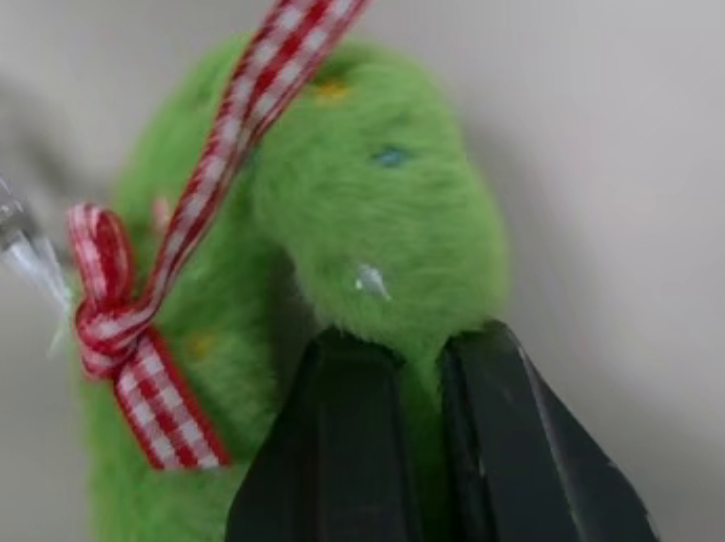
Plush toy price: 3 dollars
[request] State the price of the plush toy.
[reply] 3 dollars
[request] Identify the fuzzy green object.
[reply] It is a green plush toy with a rounded head and a curved neck.
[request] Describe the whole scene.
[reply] A fuzzy green plush toy with a checked red-and-white ribbon tied on it is seen close up against a pale grey background. Two dark gripper fingers reach in from the bottom of the view, on either side of part of the toy. Something clear and shiny is partly visible at the left edge.
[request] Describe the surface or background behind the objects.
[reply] The background is a plain, pale grey surface with soft shadows.
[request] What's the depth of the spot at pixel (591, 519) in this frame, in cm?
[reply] 6.7 centimeters
